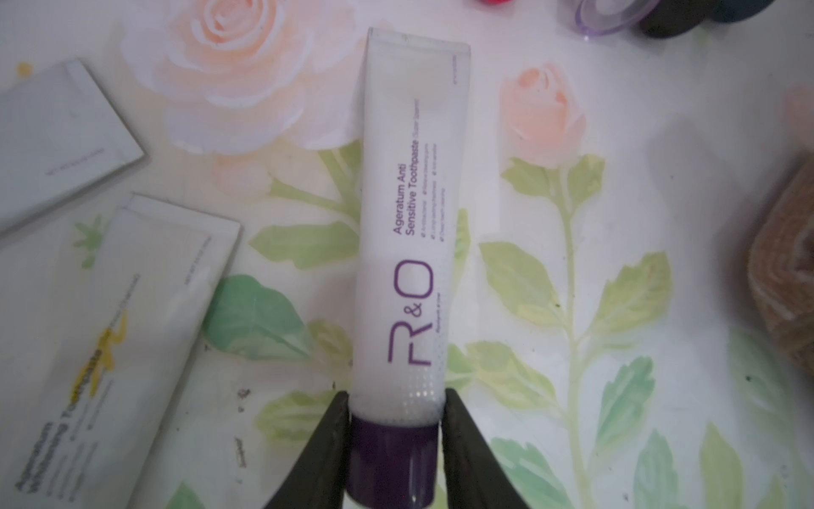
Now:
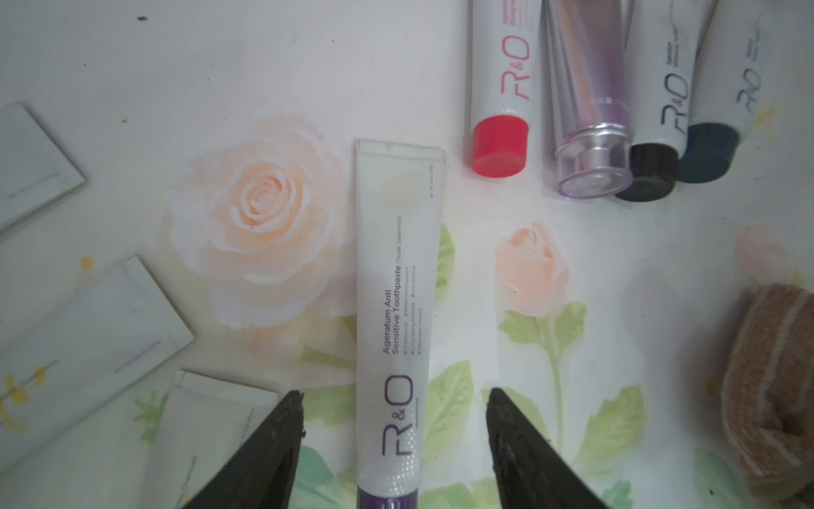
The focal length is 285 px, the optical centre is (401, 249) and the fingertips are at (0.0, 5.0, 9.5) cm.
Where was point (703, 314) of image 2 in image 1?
[746, 180]
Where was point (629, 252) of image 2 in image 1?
[656, 103]
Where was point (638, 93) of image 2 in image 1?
out of view
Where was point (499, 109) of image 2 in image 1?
out of view
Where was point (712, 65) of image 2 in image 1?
out of view
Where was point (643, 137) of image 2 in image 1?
out of view
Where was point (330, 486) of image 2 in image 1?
[299, 335]
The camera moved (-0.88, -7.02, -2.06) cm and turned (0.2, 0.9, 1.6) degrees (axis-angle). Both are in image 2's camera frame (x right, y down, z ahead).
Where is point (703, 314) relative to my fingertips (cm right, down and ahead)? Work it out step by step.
Same point in image 1: (746, 180)
Lens distortion: small
Without the rotation = (746, 180) rotated by (-0.2, -0.9, -1.6) degrees = (733, 173)
Disparity in y = 173 - 314 = -141 px
Pixels from centre = 173 - 249 = -76 px
Depth = (focal length * move down - pixels from centre * move ahead) / disparity = (285 * (-7.02) - (-76) * (-2.06)) / (-141) = (-2000.7 - 156.56) / (-141) = -2157.26 / (-141) = 15.3 cm
Right of the camera: about 16.3 cm
Down from the camera: about 3.3 cm
From the fingertips = (right, down, depth) - fingertips = (16.3, 3.3, 15.3) - (0.0, 5.0, 9.5) = (16.3, -1.7, 5.8) cm
Between the fingers? no
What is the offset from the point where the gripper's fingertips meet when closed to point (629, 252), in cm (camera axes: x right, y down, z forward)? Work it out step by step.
Same point in image 1: (656, 103)
Lens distortion: small
Without the rotation = (656, 103) rotated by (-0.2, -0.9, -1.6) degrees = (644, 99)
Disparity in y = 99 - 252 = -153 px
Pixels from centre = 99 - 249 = -150 px
Depth = (focal length * move down - pixels from centre * move ahead) / disparity = (285 * (-7.02) - (-150) * (-2.06)) / (-153) = (-2000.7 - 309) / (-153) = -2309.7 / (-153) = 15.1 cm
Right of the camera = (x - centre x) * depth / focal length = (629 - 401) * 15.1 / 285 = 12.1 cm
Down from the camera = (y - centre y) * depth / focal length = (252 - 249) * 15.1 / 285 = 0.2 cm
From the fingertips = (right, down, depth) - fingertips = (12.1, 0.2, 15.1) - (0.0, 5.0, 9.5) = (12.1, -4.8, 5.6) cm
Between the fingers? no
